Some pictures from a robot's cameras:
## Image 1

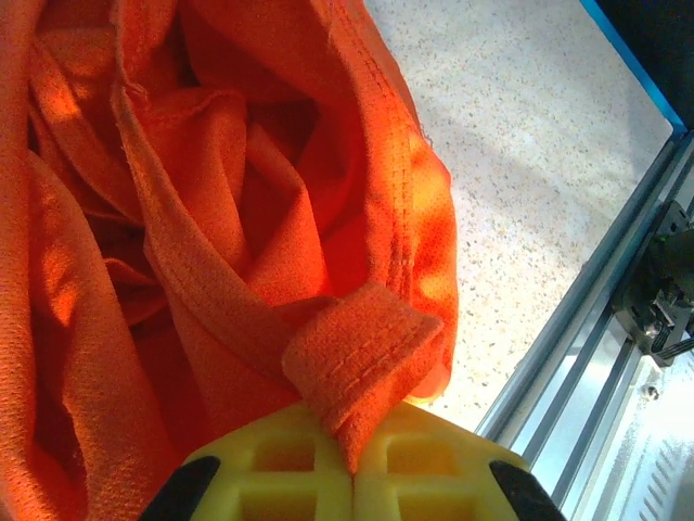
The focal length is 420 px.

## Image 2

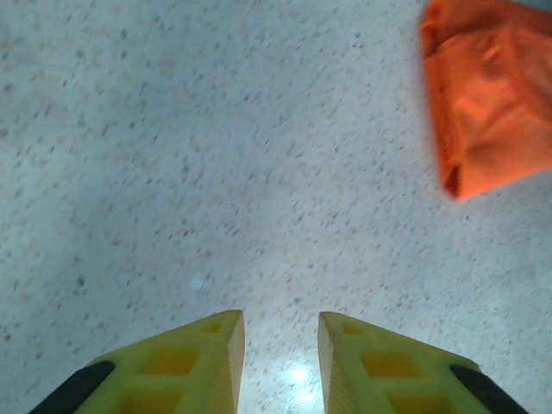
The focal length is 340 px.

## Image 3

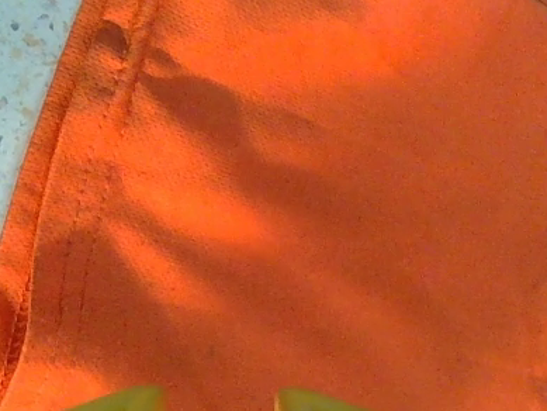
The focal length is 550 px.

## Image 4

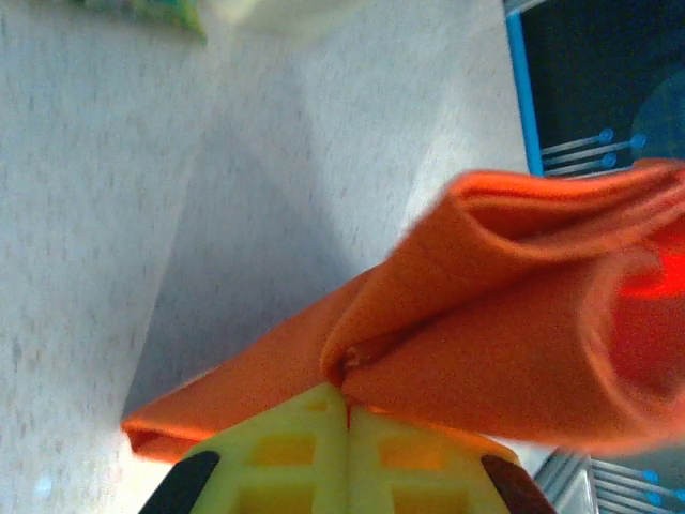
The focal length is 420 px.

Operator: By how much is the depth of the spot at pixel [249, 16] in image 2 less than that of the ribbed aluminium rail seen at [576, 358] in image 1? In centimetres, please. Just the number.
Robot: 7
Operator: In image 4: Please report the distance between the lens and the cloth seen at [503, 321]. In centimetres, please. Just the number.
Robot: 6
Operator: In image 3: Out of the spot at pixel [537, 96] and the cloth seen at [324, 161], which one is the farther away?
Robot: spot at pixel [537, 96]
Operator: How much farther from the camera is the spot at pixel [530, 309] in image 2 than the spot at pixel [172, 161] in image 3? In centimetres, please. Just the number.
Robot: 20
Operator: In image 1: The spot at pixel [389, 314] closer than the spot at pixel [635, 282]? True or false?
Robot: true
